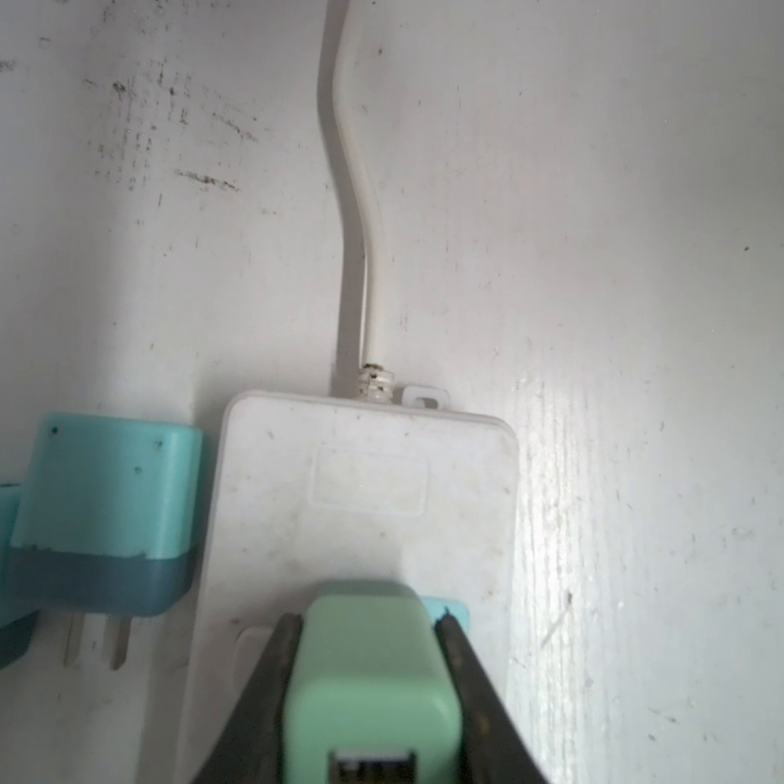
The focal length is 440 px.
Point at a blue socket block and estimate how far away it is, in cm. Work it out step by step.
Location: (101, 553)
Edges: (19, 507), (191, 524)
Size in pixels = √((191 - 19)² + (524 - 507)²) = 173 px
True size ≈ 4.2 cm
Depth = focal length × true size / size in pixels = 440 × 4.2 / 173 = 10.7 cm
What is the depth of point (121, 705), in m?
0.129
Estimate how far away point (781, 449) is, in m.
0.151
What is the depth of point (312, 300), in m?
0.148
